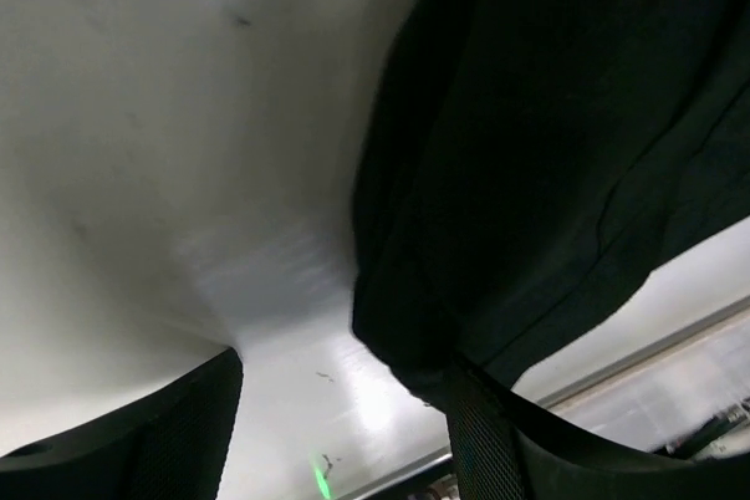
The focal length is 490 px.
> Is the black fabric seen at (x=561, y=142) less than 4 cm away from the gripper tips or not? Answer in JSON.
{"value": false}
